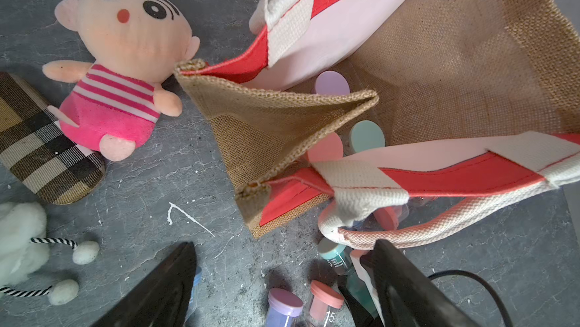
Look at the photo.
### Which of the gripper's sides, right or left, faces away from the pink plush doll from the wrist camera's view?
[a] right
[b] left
[a] right

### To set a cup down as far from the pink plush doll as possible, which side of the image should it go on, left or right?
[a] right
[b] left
[a] right

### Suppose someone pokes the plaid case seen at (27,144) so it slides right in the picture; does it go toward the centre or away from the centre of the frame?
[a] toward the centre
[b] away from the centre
[a] toward the centre

